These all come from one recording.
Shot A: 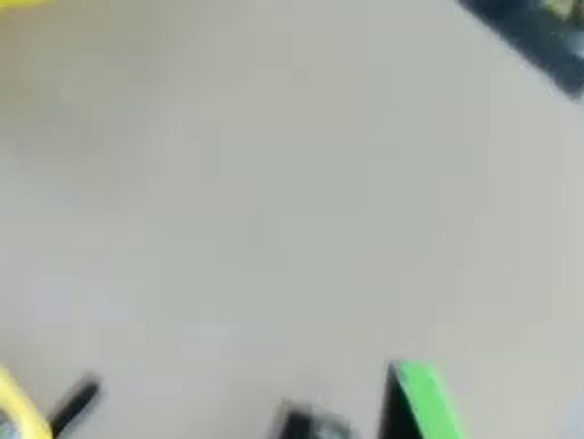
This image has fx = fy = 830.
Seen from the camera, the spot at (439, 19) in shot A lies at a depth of 19.0 inches.
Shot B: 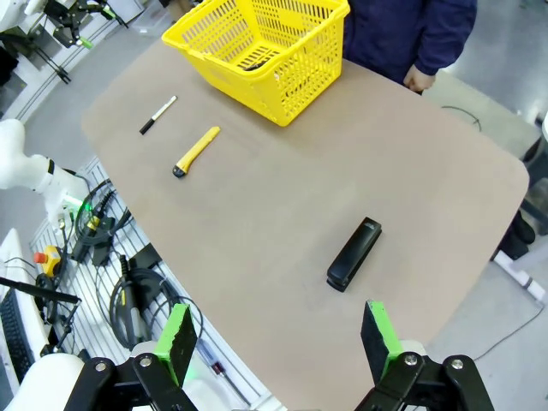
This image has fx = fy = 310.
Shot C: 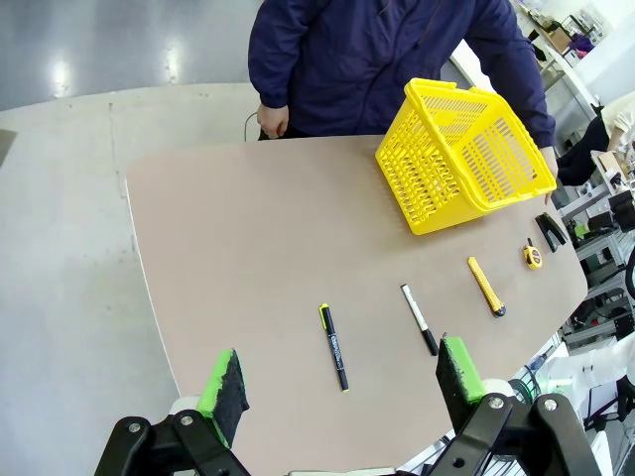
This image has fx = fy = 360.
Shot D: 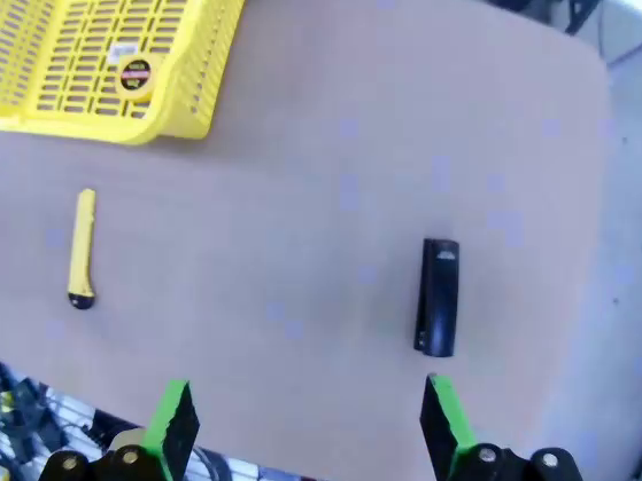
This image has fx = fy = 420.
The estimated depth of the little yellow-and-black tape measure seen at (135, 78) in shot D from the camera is 16.2 inches.
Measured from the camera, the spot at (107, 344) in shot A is 15.7 inches away.
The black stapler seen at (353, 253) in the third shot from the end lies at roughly 17.3 inches from the camera.
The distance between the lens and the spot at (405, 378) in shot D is 17.2 inches.
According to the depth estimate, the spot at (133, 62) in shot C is 61.9 inches from the camera.
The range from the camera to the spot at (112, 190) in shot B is 32.4 inches.
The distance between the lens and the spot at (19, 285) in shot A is 15.2 inches.
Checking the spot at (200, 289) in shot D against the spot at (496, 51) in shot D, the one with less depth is the spot at (496, 51) in shot D.
